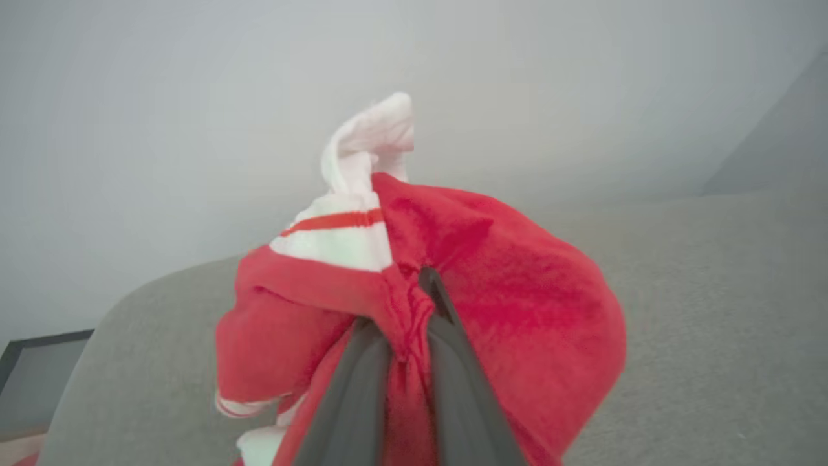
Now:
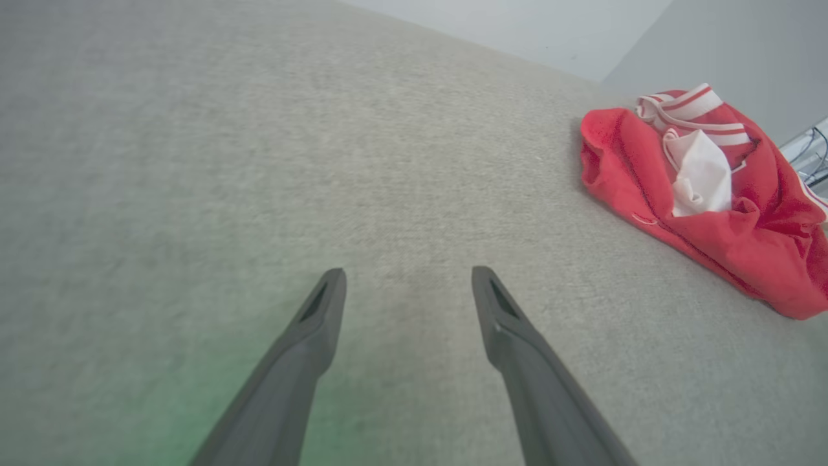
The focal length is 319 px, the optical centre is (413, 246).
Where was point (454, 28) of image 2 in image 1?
[563, 171]
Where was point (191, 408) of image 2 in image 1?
out of view
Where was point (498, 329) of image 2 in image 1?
moved
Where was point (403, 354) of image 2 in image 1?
out of view
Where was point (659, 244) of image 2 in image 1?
out of view
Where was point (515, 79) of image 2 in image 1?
[673, 299]
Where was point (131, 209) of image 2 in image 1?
out of view
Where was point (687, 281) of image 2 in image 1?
out of view
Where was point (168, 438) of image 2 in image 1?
out of view
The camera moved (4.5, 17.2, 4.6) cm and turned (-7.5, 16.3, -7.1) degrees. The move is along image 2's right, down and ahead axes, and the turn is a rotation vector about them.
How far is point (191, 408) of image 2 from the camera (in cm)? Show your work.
Same point in image 1: out of view, so can't triangulate
Estimated depth ≈ 8.9 cm
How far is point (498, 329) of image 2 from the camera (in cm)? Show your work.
Same point in image 1: it moved, so can't triangulate
Estimated depth ≈ 8.0 cm
